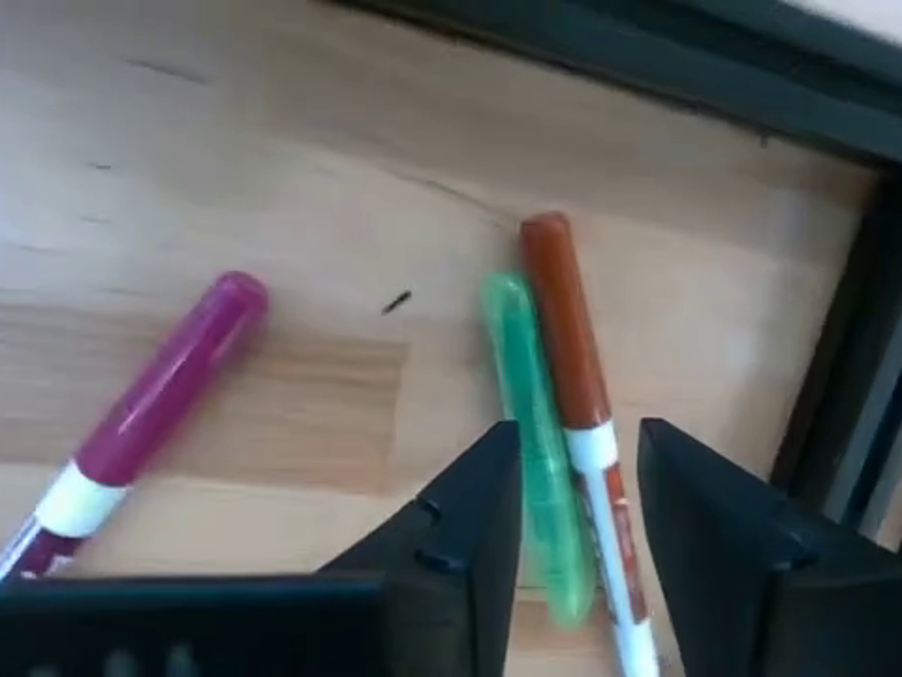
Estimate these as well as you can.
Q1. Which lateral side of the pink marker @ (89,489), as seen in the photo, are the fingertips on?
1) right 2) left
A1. 1) right

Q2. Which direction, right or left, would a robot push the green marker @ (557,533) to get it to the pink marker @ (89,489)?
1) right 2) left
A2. 2) left

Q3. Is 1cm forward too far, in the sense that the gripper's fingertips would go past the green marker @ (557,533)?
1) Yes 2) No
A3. 2) No

